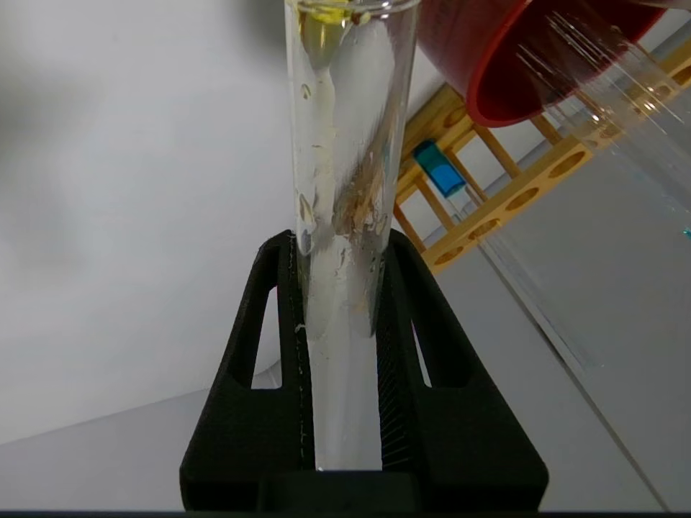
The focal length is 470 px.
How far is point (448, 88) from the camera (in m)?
0.294
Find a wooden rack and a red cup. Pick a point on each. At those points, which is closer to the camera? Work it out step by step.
Wooden rack: pixel (441, 123), depth: about 31.1 cm
Red cup: pixel (473, 31), depth: about 13.6 cm
Comparison: 13.6 < 31.1
Closer to the camera: red cup
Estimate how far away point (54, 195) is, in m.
0.227
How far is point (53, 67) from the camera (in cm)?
17.2
